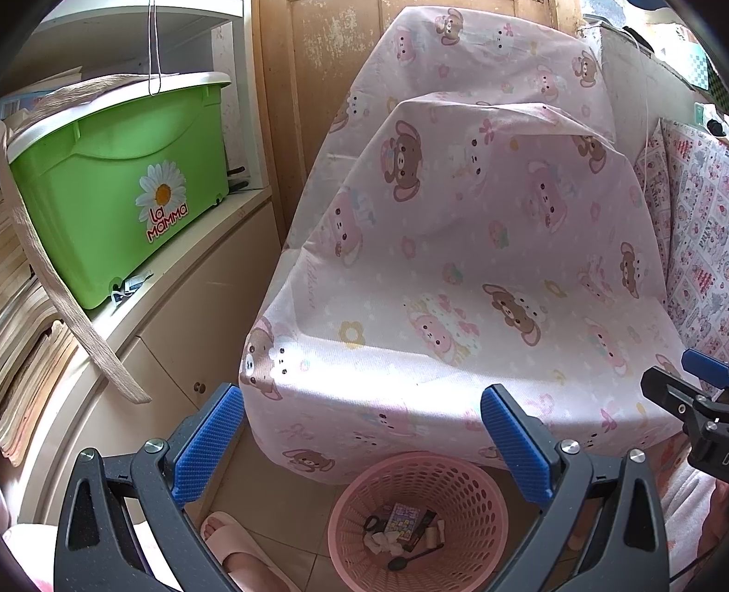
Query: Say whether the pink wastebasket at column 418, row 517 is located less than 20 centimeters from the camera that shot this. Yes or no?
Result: No
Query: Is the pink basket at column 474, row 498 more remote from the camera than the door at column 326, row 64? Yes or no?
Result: No
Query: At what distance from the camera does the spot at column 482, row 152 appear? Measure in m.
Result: 0.254 meters
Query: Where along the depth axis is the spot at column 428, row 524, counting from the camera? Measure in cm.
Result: 41.8 centimeters
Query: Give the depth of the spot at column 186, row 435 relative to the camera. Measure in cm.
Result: 6.9 centimeters
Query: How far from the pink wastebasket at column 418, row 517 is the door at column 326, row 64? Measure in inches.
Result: 40.5 inches
